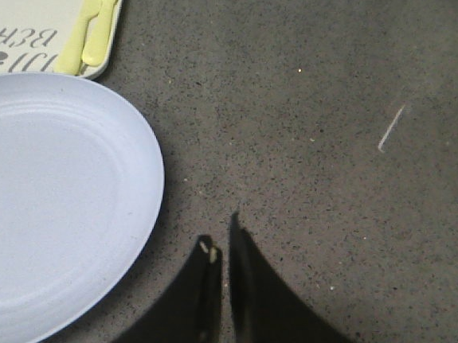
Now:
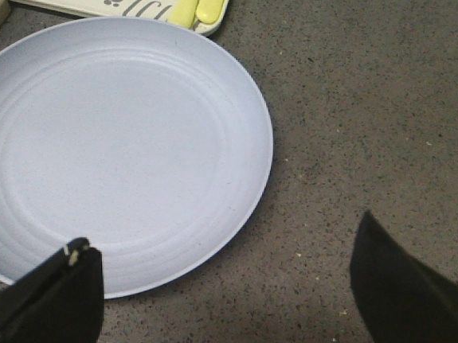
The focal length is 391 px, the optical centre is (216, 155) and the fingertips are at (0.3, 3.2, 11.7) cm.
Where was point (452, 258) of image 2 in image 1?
[345, 238]
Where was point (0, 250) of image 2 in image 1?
out of view
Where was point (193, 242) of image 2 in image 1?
[98, 278]
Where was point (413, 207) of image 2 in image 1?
[305, 199]
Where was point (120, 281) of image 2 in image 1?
[25, 333]
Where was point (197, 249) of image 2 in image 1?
[102, 284]
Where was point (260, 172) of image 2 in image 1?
[155, 197]
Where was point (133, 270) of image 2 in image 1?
[39, 319]
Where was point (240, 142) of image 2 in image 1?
[137, 172]
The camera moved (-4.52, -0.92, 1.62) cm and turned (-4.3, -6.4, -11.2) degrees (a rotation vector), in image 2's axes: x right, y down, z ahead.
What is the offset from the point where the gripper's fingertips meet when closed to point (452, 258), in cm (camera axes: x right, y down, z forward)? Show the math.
In image 1: (345, 238)
Lens distortion: small
With the camera's turn undone = (345, 238) rotated by (4.3, 6.4, 11.2) degrees = (376, 239)
Shift in x = 376 - 452 = -76 px
Pixels from centre = 376 - 216 = 160 px
Depth = (focal length * move right - pixels from centre * move ahead) / shift = (391 * (-4.52) - 160 * 1.62) / (-76) = (-1767.32 - 259.2) / (-76) = -2026.52 / (-76) = 26.7 cm
Right of the camera ≈ 15.9 cm
Down from the camera ≈ 6.9 cm
From the fingertips = (right, down, depth) - fingertips = (15.9, 6.9, 26.7) - (0.3, 3.2, 11.7) = (15.6, 3.7, 15.0) cm
Between the fingers? no
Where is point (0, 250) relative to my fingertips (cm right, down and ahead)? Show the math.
In image 1: out of view, so can't triangulate
Depth ≈ 24.2 cm
Right of the camera ≈ -13.2 cm
Down from the camera ≈ 5.8 cm
From the fingertips = (right, down, depth) - fingertips = (-13.2, 5.8, 24.2) - (0.3, 3.2, 11.7) = (-13.5, 2.6, 12.5) cm
Between the fingers? no
